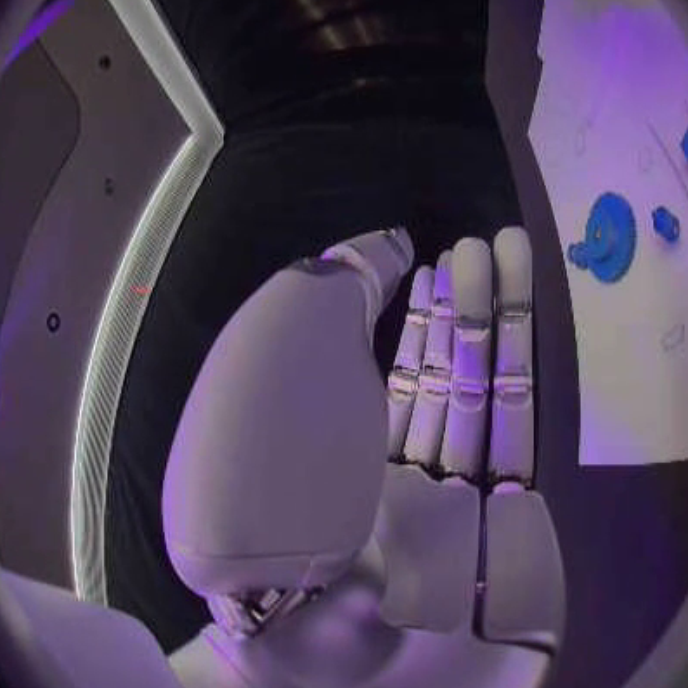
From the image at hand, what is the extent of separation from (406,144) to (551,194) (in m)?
0.73

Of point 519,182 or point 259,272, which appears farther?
point 259,272

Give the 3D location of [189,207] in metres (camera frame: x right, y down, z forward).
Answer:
(-1.003, -0.685, 1.209)

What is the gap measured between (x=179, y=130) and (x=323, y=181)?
1.12m

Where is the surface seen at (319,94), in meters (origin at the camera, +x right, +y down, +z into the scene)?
(-0.146, -1.085, 0.979)

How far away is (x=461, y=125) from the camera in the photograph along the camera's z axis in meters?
0.69

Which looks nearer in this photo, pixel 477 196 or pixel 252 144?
pixel 477 196

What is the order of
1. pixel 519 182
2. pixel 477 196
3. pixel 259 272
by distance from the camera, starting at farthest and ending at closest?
pixel 259 272 > pixel 477 196 > pixel 519 182

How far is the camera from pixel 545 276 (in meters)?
0.24

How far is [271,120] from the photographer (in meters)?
1.11

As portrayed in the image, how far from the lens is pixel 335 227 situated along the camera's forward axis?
779mm

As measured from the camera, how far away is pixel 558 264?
0.20m

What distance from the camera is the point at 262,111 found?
1.10 meters

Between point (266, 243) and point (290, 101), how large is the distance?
0.80 metres

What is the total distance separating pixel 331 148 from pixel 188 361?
99.1cm

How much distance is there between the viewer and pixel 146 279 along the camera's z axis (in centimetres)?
113.1

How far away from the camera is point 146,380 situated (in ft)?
3.31

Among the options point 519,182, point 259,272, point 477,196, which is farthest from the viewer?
point 259,272

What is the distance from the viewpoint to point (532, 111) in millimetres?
201

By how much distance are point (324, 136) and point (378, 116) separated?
25.9 centimetres

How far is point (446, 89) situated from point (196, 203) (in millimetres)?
1471

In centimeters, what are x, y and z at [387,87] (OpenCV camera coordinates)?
(20.2, -99.7, 84.7)
